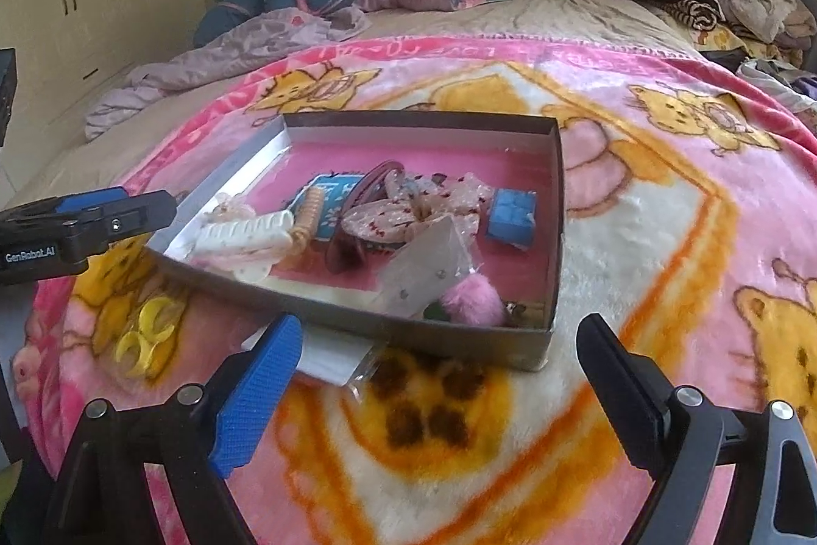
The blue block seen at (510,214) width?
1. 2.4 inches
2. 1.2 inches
2. 1.2 inches
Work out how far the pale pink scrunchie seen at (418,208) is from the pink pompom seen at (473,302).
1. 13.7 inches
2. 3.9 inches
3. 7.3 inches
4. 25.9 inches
2. 3.9 inches
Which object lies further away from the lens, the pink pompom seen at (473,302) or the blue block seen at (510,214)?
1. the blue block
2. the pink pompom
1. the blue block
